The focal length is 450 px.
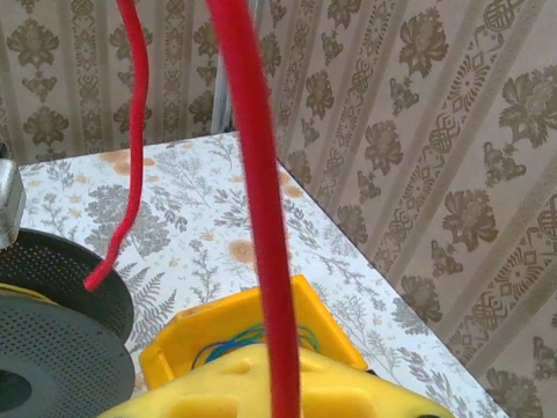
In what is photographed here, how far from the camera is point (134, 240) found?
0.588 m

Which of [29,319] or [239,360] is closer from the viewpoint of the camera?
[239,360]

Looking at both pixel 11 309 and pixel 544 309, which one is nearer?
pixel 11 309

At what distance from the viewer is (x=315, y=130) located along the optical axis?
0.680 m

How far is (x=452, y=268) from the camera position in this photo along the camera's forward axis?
0.519 meters

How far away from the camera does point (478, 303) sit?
499 mm

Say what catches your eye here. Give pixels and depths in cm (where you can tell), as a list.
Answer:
- yellow bin [181, 351]: 45.0 cm
- red wire [243, 148]

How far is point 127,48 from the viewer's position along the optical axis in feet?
2.311

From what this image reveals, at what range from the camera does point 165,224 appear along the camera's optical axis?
621mm

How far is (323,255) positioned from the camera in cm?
63.0

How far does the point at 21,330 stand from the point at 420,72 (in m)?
0.446

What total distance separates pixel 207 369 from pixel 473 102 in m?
0.446

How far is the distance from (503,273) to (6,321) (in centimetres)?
44.0

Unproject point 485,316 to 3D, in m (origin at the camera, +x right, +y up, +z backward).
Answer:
(0.223, -0.116, -0.495)

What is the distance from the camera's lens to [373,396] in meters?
0.071

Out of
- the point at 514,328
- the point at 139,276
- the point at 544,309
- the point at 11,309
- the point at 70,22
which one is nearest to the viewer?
the point at 11,309

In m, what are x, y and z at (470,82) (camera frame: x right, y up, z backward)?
(0.190, 0.125, -0.448)

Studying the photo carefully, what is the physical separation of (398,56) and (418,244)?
0.737ft
